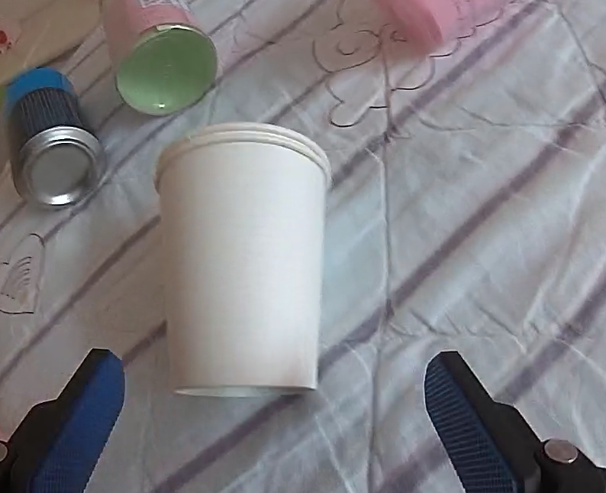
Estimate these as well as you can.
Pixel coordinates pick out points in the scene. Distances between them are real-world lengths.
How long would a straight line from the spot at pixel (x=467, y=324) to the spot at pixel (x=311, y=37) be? 0.208 m
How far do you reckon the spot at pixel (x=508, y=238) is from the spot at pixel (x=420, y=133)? 0.070 m
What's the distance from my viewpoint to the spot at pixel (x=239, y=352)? 0.150 m
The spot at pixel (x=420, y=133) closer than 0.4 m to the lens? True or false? True
